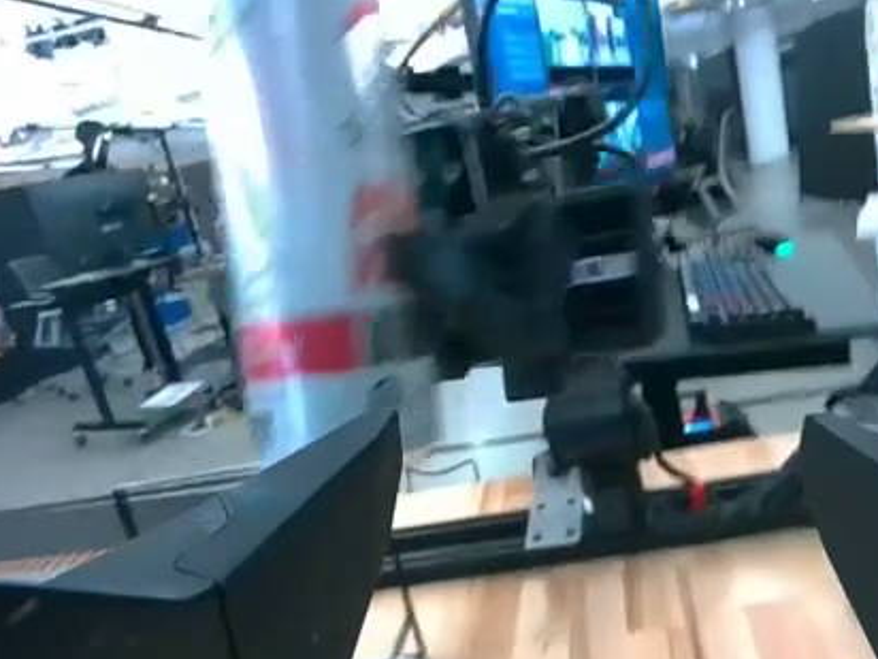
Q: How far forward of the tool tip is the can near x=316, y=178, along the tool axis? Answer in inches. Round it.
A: 4 inches along the approach axis.
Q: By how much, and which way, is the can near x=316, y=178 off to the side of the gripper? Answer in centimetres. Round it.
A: That's 7 centimetres to the left.
